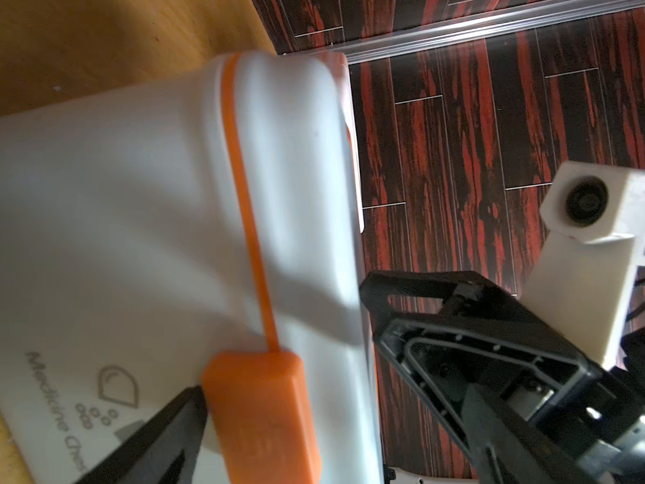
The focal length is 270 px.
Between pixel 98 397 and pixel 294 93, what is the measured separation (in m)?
0.127

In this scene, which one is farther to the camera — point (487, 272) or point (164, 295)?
point (487, 272)

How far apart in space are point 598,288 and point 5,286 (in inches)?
9.39

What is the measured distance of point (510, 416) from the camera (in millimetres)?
70

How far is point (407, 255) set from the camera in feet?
2.130

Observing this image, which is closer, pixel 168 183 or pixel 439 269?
pixel 168 183

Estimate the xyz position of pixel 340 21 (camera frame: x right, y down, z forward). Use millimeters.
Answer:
(38, -435, 582)

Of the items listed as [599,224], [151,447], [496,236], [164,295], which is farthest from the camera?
[496,236]

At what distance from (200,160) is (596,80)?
0.868 metres

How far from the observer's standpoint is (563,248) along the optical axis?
0.452 feet

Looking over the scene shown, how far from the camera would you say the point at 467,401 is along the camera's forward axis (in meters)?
0.084

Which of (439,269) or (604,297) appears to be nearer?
(604,297)

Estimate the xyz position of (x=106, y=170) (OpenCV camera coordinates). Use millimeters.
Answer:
(-64, -20, 84)

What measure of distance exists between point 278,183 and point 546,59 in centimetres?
82.2

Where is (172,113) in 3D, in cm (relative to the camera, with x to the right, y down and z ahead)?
(-4.1, -3.3, 7.7)

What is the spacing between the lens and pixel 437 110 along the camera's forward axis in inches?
25.33

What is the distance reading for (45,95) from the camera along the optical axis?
0.148 m

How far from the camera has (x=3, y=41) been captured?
0.437 ft

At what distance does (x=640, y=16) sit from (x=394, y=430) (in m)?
1.017

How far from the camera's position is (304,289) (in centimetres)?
8.9

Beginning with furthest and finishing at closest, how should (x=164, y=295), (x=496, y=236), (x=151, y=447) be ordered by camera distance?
(x=496, y=236), (x=164, y=295), (x=151, y=447)

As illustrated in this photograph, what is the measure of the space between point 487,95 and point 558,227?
2.087 ft

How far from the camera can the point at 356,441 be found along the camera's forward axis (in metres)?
0.102
